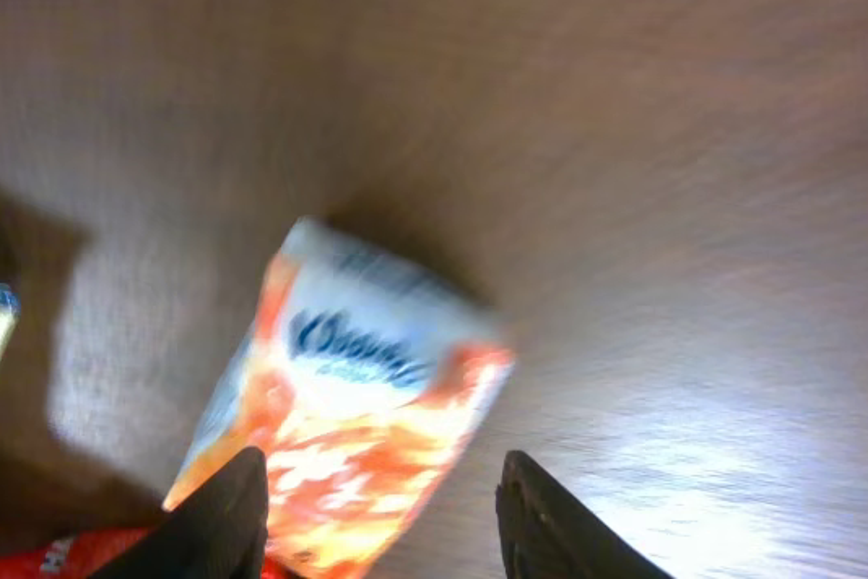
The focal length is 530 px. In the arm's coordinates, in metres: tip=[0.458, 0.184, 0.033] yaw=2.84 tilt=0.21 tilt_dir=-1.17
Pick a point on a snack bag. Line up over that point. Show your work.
Snack bag: pixel (361, 383)
Where the gripper would land: (389, 437)
Offset right in the image ≈ -0.006 m
Offset up in the image ≈ 0.013 m
Image right, in the arm's axes = (cos(yaw), sin(yaw)) = (cos(2.84), sin(2.84)) = (-0.955, 0.297)
Image up, in the arm's axes = (-sin(yaw), cos(yaw)) = (-0.297, -0.955)
Move = offset right × image right + offset up × image up = -0.006 × (-0.955, 0.297) + 0.013 × (-0.297, -0.955) = (0.002, -0.014) m
Goal = tip + move = (0.458, 0.184) + (0.002, -0.014) = (0.460, 0.170) m
Length of the move = √(0.002² + (-0.014)²) = 0.014 m
Lined up before moving (within 0.02 m)? 0.014 < 0.02, so yes
